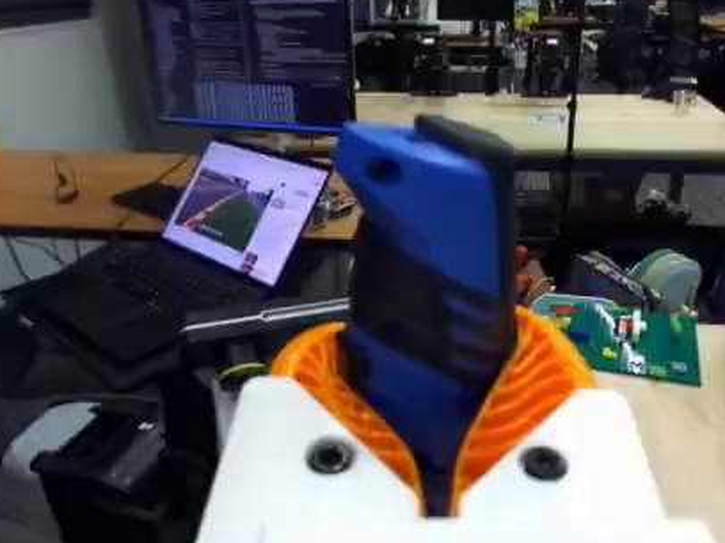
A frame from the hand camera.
Who is nearer to the camera, the spot at pixel (672, 488) or the spot at pixel (103, 485)?
Answer: the spot at pixel (103, 485)
How far from the camera would you say the spot at pixel (130, 481) is?
Answer: 13.6 in
Quick sanity check: the spot at pixel (180, 460) more than 6.9 in out from the camera? (yes/no)
Answer: yes
Along the viewing direction, how far away is the spot at pixel (107, 460)?
Answer: 14.1 in
From this vantage point, how far off is the spot at pixel (13, 476)?
Answer: 14.9 in
